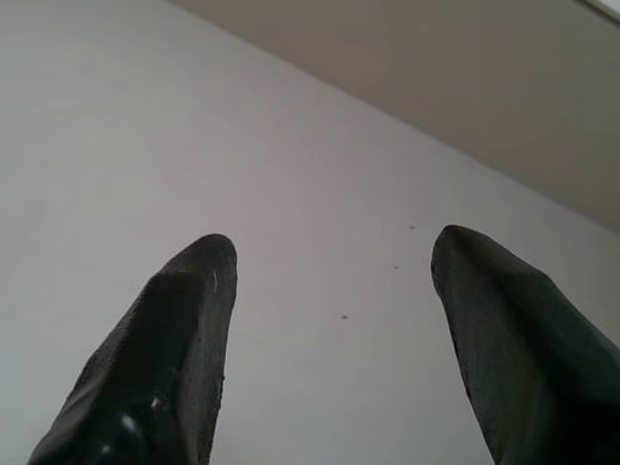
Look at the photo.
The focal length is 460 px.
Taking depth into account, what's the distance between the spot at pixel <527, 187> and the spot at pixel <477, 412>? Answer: About 887 millimetres
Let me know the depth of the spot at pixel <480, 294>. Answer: About 79 millimetres
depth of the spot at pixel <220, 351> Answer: About 83 millimetres
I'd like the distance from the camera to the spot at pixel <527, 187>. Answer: About 874 millimetres
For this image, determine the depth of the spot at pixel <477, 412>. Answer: About 81 millimetres
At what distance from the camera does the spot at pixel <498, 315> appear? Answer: About 72 millimetres
